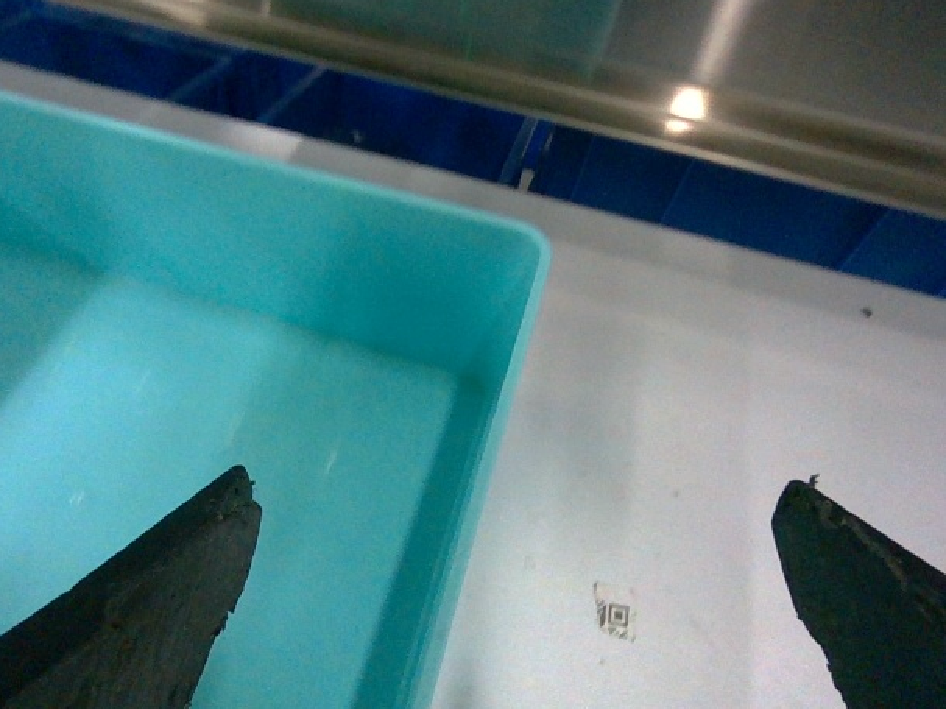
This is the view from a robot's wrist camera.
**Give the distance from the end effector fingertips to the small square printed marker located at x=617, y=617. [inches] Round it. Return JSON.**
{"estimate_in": 7}

